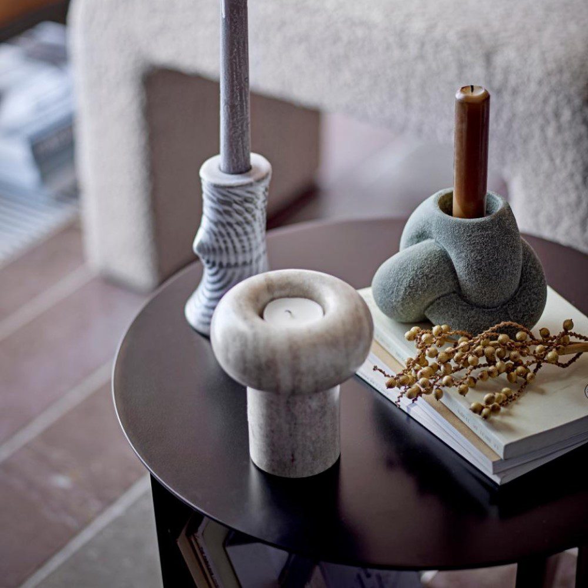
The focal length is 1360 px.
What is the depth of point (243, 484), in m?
0.896
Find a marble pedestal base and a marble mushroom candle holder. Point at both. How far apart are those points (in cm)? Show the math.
Marble pedestal base: at (294, 431), depth ≈ 87.4 cm
Marble mushroom candle holder: at (291, 363), depth ≈ 81.7 cm
Gap across the image ≈ 4.7 cm
Depth gap = 87.4 - 81.7 = 5.7 cm
Distance = √(gap across the image² + depth gap²) = √(4.7² + 5.7²) = 7.4 cm
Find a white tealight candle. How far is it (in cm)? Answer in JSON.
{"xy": [292, 311], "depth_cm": 84.9}
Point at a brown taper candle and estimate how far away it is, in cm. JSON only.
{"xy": [470, 150], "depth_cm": 90.2}
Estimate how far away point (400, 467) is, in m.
0.908
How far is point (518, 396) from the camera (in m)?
0.903
